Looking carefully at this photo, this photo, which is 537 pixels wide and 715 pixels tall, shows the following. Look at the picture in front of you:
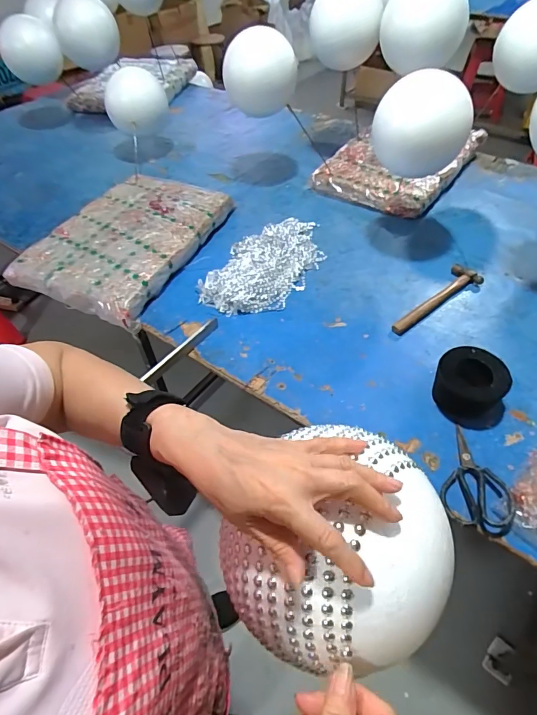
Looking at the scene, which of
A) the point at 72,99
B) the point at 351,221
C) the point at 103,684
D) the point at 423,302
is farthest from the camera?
the point at 72,99

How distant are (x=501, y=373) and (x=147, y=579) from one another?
0.67m

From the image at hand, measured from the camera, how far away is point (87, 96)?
6.421 feet

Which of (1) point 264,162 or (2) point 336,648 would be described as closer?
(2) point 336,648

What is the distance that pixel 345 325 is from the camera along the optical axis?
909 millimetres

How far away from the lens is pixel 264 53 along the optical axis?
1070 mm

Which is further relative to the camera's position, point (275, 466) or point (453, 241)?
point (453, 241)

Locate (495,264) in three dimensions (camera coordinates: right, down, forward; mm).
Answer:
(570, -235, 1028)

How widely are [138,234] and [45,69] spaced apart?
4.174ft

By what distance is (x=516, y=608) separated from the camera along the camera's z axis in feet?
3.66

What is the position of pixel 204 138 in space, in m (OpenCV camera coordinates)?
(-0.262, -0.893, 1.664)

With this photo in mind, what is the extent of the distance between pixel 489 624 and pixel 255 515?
122.2 cm

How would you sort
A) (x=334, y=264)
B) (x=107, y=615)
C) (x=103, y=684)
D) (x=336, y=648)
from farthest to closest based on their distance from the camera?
(x=334, y=264) > (x=336, y=648) > (x=107, y=615) > (x=103, y=684)

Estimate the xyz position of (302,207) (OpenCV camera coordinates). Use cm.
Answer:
(10.3, -45.4, 122.9)

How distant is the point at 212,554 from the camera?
51.44 inches

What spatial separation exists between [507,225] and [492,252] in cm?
15.4

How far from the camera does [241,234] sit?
3.823 ft

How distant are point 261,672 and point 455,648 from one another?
0.54 meters

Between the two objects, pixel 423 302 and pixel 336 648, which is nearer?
pixel 336 648

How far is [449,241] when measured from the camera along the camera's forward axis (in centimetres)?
110.0

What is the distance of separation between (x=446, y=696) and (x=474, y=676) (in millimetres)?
94

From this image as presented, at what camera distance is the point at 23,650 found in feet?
0.62

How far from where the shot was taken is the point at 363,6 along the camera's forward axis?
108.9 cm
